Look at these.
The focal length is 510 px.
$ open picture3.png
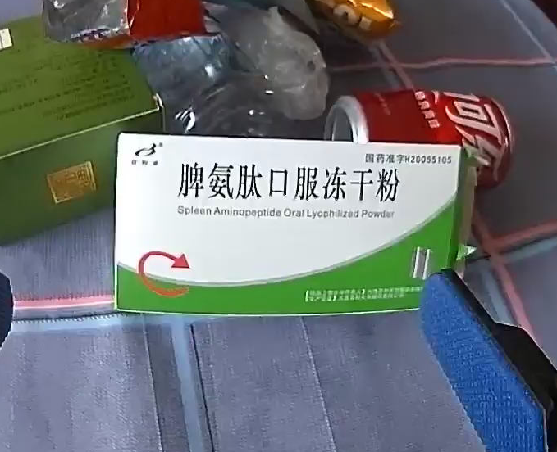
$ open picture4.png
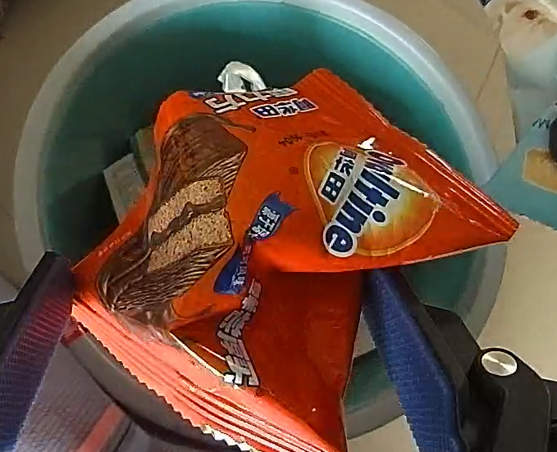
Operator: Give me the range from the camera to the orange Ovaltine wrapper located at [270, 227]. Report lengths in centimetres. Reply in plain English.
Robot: The camera is 9.1 cm from the orange Ovaltine wrapper located at [270, 227].
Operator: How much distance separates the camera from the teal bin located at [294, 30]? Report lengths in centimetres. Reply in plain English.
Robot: 26.9 cm, roughly.
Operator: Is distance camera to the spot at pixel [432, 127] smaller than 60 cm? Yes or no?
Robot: Yes.
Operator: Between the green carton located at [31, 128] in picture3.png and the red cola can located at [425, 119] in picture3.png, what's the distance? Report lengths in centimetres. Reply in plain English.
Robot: Straight line: 19.3 cm.
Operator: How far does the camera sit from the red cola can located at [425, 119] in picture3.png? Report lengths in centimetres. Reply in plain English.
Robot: Somewhere near 25.1 cm.
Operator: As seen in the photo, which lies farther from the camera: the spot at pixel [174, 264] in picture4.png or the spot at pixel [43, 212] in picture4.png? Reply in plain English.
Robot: the spot at pixel [43, 212] in picture4.png
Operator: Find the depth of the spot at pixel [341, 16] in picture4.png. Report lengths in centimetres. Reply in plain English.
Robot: 25.7 cm or so.
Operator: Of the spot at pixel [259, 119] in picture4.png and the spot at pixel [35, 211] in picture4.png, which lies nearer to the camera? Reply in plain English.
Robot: The closer one is the spot at pixel [259, 119] in picture4.png.
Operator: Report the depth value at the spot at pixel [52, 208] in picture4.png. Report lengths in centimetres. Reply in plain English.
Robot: 20.2 cm or so.
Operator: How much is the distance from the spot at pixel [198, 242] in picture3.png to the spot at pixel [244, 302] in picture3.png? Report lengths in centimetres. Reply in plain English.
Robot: That's roughly 3.2 cm.
